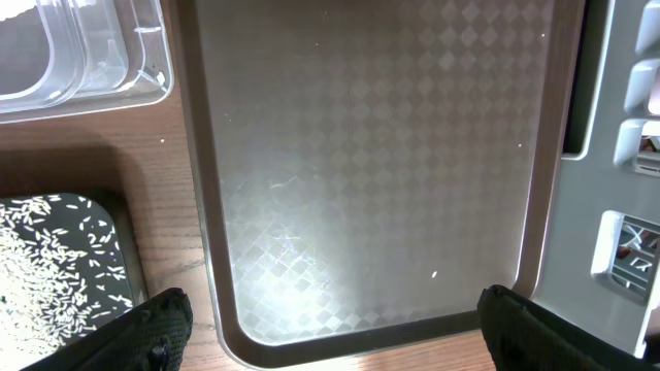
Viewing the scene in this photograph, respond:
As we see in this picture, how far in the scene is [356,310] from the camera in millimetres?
303

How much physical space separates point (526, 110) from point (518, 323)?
264mm

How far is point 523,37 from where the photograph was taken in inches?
10.53

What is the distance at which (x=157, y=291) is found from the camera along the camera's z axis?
0.856 feet

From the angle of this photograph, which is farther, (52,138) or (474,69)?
(474,69)

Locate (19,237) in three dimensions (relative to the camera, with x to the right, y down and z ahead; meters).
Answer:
(-0.215, 0.036, 0.227)

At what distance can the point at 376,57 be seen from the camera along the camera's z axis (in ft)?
0.810

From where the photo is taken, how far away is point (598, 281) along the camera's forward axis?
0.273m

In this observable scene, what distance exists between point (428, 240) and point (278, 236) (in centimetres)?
13.3

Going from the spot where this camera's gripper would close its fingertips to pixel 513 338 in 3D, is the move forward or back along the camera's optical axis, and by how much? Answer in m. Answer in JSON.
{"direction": "back", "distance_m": 0.021}

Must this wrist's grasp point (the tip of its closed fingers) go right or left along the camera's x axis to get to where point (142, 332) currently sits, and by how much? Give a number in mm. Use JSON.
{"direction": "left", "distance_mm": 42}

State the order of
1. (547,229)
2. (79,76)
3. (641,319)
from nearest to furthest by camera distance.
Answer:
1. (79,76)
2. (641,319)
3. (547,229)

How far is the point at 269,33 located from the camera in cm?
22.7

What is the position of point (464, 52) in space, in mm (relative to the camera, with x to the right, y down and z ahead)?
(103, -104, 260)

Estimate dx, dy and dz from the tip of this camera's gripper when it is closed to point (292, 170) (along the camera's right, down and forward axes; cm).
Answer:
(-3.0, -4.5, 16.1)

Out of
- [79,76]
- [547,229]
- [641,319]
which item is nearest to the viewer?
[79,76]

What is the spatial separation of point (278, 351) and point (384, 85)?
0.793ft

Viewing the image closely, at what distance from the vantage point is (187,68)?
218mm

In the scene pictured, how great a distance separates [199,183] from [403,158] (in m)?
0.157

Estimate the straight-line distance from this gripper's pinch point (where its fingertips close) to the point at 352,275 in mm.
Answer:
203

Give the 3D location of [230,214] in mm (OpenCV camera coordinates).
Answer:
(-78, 22, 254)

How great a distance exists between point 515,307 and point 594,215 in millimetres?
257

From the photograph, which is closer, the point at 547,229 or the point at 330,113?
the point at 330,113

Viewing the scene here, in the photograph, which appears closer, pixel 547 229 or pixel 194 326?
pixel 194 326

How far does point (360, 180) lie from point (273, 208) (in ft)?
0.236

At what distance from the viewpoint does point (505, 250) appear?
0.322 meters

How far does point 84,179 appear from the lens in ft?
0.751
